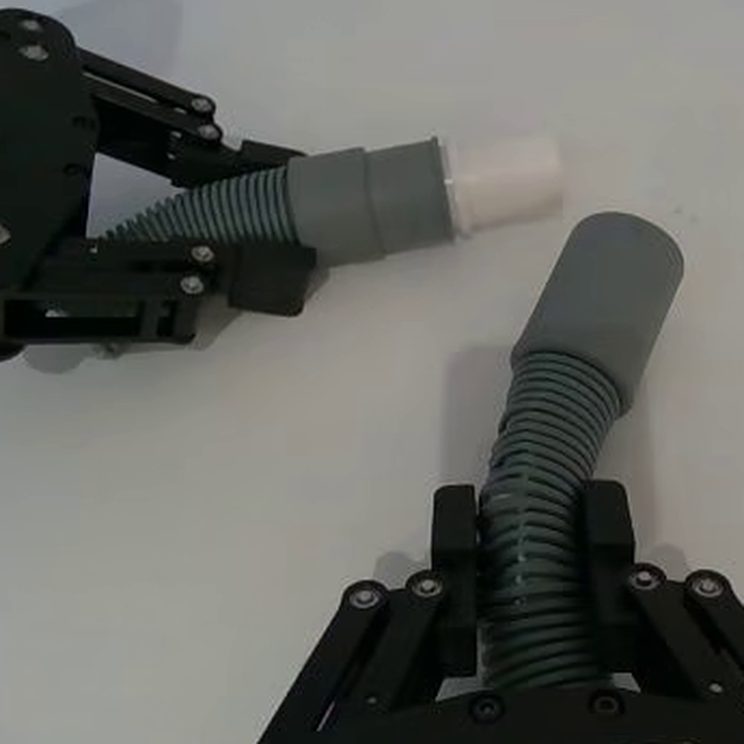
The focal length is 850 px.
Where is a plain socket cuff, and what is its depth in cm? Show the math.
Location: (604, 287)
Edge pixels: (550, 274), (660, 327)
Span in the image = √((660 - 550)² + (327 - 274)²) = 122 px
Actual span ≈ 2.6 cm
Depth = focal length × actual span / span in the image = 850 × 2.6 / 122 = 18.1 cm
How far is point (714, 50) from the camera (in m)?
0.23
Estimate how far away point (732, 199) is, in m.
0.20
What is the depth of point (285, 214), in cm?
19.0
